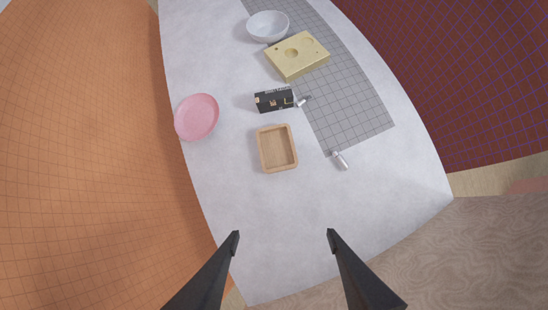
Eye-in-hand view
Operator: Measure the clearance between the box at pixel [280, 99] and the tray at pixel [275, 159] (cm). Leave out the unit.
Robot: 4.5
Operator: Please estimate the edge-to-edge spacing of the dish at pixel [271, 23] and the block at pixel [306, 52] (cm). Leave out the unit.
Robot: 1.7
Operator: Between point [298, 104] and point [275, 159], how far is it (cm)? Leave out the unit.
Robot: 14.1
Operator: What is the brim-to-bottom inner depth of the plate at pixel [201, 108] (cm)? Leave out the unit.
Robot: 1.6
